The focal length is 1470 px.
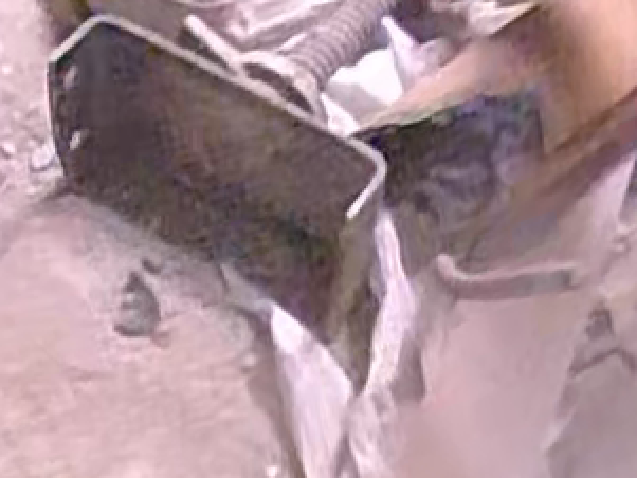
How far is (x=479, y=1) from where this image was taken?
30.80 inches

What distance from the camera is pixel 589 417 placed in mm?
662

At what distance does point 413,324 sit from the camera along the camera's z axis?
67.5 cm

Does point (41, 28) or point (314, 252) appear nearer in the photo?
point (314, 252)

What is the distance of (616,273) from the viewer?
0.716m

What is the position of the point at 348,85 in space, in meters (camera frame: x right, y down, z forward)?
(0.015, -0.076, 0.728)

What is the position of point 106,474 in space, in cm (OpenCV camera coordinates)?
(-9.3, 10.3, 64.4)

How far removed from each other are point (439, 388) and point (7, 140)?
0.262 metres

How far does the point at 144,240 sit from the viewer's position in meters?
0.713

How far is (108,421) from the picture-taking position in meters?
0.662

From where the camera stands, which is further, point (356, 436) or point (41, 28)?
point (41, 28)

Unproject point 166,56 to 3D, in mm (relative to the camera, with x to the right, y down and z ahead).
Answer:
(-70, -85, 676)

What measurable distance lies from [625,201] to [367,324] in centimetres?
15.3

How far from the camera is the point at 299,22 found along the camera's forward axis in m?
0.783

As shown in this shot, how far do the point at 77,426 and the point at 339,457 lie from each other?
0.390 feet

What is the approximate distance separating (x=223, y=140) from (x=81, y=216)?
89 millimetres

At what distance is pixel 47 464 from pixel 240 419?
0.287ft

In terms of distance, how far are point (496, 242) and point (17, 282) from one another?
0.228 m

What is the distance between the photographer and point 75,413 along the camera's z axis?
2.179ft

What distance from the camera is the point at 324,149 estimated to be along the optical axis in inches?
25.95

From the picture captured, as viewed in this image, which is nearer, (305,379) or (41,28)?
(305,379)
